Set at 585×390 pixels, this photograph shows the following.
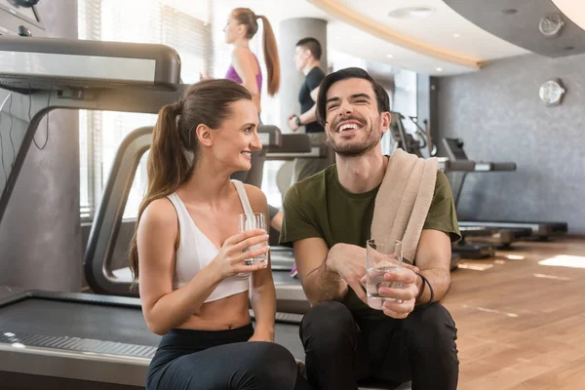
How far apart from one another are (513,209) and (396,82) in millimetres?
2729

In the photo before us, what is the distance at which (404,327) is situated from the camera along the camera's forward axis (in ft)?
4.68

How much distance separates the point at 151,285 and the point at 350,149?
0.65m

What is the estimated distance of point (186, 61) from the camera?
5320mm

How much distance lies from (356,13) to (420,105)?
3343mm

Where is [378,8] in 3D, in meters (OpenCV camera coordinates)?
(0.97, -2.11, 6.60)

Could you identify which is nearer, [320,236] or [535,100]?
[320,236]

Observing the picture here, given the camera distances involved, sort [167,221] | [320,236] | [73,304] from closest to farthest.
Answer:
[167,221] < [320,236] < [73,304]

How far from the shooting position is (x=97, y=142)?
165 inches

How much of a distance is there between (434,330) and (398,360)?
194 mm

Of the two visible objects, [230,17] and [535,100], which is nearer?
[230,17]

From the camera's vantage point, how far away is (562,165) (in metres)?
8.49

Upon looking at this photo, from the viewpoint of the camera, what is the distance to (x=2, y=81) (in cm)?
219

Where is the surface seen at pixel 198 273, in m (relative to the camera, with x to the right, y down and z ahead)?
(-0.21, 0.17, 1.30)

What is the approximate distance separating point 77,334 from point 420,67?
800 centimetres

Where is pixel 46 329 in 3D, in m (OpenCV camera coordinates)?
(-0.90, 0.49, 2.15)

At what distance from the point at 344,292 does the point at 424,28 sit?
6.56 metres

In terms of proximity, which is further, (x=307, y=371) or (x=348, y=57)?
(x=348, y=57)

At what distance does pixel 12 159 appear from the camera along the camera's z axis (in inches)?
94.4

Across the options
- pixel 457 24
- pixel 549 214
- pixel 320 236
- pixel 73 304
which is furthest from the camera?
pixel 549 214

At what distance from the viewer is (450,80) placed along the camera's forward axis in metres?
9.79

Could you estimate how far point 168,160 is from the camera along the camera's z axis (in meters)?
1.48

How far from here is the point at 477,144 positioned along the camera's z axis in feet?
31.0
